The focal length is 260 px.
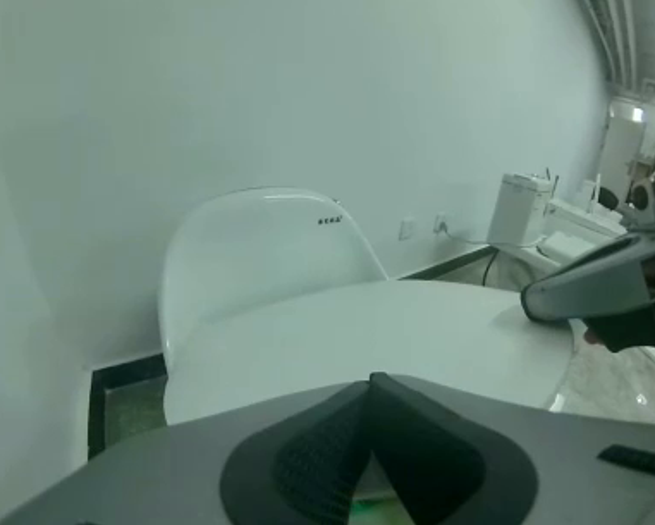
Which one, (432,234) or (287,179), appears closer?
(287,179)

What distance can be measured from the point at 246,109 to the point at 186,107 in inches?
5.62

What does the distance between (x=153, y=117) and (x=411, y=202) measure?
88.5cm

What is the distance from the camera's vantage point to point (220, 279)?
398 mm

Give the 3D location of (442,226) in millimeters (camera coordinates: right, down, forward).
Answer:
(551, -174, 1160)

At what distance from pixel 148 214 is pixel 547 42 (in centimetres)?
227.6

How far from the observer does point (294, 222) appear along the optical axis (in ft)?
1.500

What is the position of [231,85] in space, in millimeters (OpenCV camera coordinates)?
(-240, -416, 537)

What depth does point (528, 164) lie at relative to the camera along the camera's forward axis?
4.555ft

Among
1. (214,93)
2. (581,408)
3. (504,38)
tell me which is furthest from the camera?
(504,38)

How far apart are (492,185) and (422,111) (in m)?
0.738

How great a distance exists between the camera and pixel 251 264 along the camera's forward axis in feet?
1.395

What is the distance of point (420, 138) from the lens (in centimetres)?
86.5

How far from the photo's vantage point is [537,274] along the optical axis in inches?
35.57

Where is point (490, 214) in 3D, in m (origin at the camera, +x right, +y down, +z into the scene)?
(0.975, -0.289, 1.355)

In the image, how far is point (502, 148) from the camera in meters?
1.162

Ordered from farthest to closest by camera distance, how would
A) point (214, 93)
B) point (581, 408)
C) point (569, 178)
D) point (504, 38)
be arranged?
point (569, 178), point (504, 38), point (581, 408), point (214, 93)

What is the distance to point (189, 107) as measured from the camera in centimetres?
51.8

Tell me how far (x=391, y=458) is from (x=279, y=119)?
0.721m

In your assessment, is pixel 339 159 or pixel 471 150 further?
pixel 471 150

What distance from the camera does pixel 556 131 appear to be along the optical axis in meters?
1.450

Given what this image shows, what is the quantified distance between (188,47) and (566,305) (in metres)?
0.759

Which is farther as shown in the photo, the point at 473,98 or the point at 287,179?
the point at 473,98
